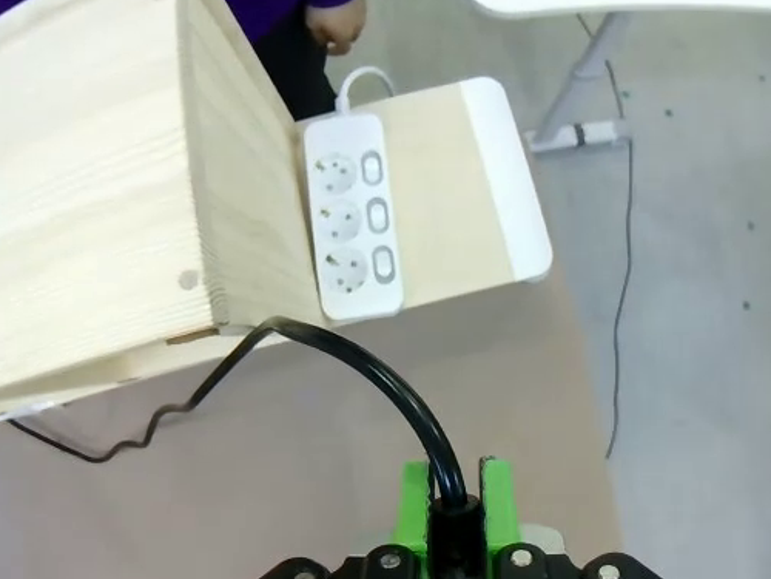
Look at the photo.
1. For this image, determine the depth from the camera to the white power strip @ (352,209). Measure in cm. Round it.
45 cm.
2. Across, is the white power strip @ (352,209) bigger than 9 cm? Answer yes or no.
No.
